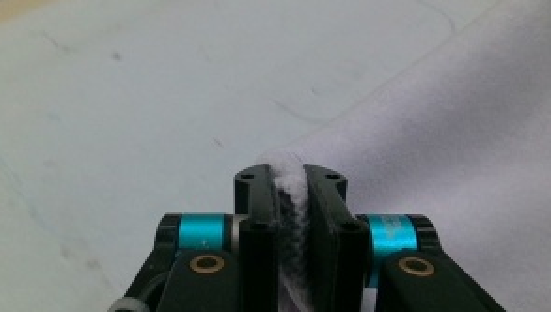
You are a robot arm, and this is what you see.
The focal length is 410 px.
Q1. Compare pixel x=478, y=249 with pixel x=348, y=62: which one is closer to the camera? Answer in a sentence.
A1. From the camera's viewpoint, the closer of pixel x=478, y=249 and pixel x=348, y=62 is pixel x=478, y=249.

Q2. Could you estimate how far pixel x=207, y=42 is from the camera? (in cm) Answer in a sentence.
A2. Looking through the camera, pixel x=207, y=42 is about 26.3cm away.

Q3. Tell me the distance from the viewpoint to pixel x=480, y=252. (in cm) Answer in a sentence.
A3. Judging by eye, pixel x=480, y=252 is 17.0cm from the camera.

